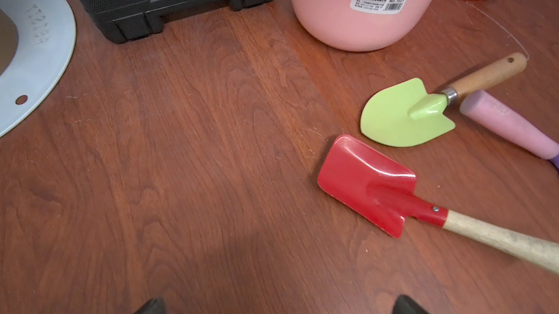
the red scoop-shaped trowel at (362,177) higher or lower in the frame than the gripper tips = higher
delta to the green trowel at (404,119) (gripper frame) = right by 5.4 inches, up by 0.6 inches and forward by 7.7 inches
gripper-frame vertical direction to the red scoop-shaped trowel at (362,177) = down
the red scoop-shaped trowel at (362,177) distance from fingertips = 6.4 inches
